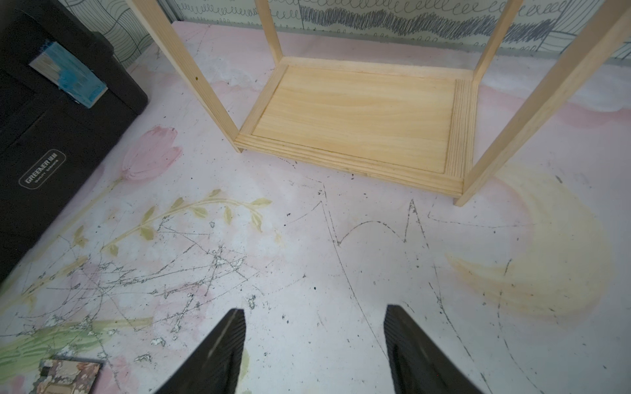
distance from camera to point (251, 70):
42.2 cm.
farther from viewpoint point (363, 308) vs point (366, 198):
Point (366, 198).
point (363, 308) / point (84, 94) distance:
47.6 cm.
depth reading for point (84, 94):
33.0 cm.
real distance point (150, 212) to point (359, 358):
32.3 cm.
line length point (560, 158) to point (366, 198):
22.0 cm.
distance camera to point (359, 358):
20.4 cm.
